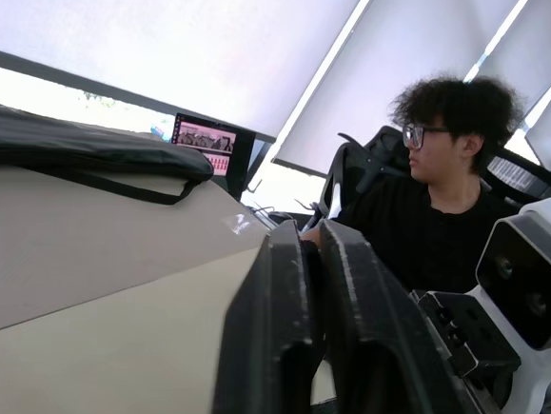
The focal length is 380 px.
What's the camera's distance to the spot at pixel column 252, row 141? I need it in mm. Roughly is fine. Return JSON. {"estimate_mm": 1110}
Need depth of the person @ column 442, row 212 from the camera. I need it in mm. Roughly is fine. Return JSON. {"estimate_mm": 889}
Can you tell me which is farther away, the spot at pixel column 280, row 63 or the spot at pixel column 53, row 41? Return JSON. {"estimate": "spot at pixel column 280, row 63"}
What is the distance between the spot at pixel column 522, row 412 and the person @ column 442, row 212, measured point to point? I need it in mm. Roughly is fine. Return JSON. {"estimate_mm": 799}
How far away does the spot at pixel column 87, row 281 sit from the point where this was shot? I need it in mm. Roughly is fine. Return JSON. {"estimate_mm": 375}
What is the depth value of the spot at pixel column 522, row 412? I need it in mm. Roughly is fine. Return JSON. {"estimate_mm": 150}
